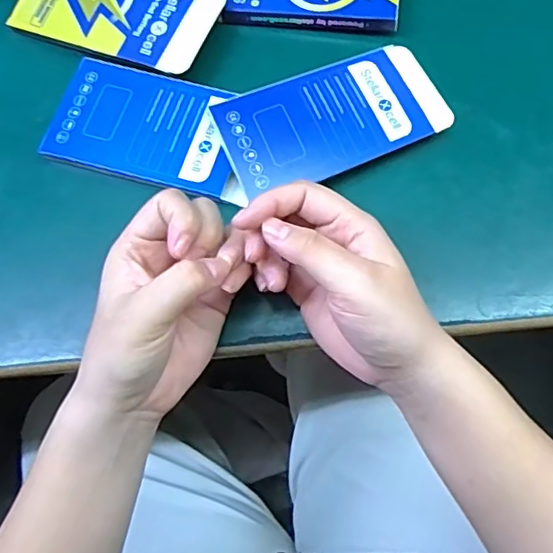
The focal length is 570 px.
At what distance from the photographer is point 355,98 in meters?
0.368

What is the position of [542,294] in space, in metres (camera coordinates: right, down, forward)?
(0.163, 0.008, 0.341)

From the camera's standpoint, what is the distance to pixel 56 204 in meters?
0.401

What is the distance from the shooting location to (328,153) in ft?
1.183

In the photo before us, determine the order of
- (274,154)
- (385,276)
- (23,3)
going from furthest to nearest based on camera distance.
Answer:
(23,3), (274,154), (385,276)

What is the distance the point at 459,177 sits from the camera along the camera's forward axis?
1.207 ft

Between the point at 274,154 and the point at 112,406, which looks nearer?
the point at 112,406

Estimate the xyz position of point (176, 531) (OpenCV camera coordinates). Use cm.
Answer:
(-8.1, 20.4, 53.2)

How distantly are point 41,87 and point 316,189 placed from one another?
230 millimetres

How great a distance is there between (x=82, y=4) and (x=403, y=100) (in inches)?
9.86

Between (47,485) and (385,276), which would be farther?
(47,485)

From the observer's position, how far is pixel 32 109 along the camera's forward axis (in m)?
0.396

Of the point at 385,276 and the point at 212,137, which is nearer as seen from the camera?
the point at 385,276

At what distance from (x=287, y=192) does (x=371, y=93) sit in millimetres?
126

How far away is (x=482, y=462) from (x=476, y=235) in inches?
5.15

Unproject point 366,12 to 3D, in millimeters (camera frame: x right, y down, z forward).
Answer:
(67, -197, 386)

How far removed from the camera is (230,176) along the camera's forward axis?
37.1cm

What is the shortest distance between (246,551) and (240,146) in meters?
0.356

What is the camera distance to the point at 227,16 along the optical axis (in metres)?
0.398

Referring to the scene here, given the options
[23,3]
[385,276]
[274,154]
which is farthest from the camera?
[23,3]

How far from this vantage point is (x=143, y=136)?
0.382 metres

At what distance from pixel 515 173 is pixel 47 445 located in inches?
12.70

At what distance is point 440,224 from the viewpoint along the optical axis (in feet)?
1.186
